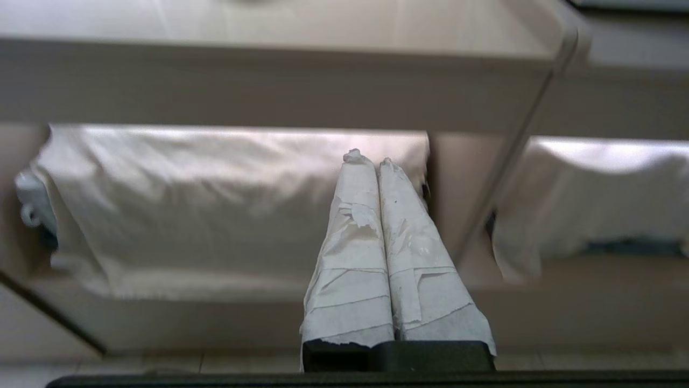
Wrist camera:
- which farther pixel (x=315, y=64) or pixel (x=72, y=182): Pixel (x=72, y=182).
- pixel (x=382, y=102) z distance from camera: 38.1 cm.
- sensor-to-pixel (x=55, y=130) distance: 68.3 cm.
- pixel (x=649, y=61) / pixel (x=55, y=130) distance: 94.7 cm.
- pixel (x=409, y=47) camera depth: 33.9 cm.
